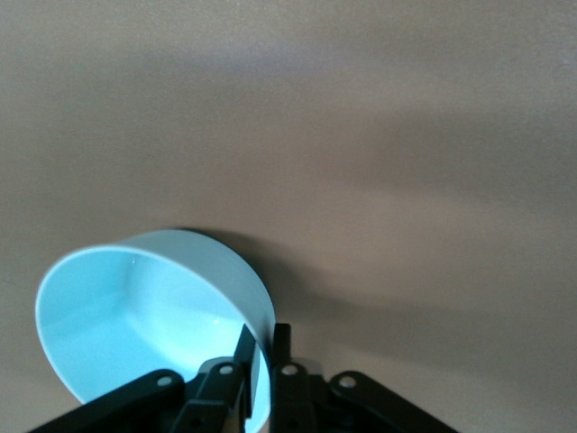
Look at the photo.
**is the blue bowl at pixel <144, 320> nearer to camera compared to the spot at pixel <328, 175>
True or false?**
False

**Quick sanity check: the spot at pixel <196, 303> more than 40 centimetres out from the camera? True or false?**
False

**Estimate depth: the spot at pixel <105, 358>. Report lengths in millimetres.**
About 190 millimetres

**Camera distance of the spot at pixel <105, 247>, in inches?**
About 6 inches

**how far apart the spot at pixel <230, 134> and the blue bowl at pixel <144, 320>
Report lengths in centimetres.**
About 12 centimetres

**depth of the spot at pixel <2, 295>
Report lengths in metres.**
About 0.24 metres

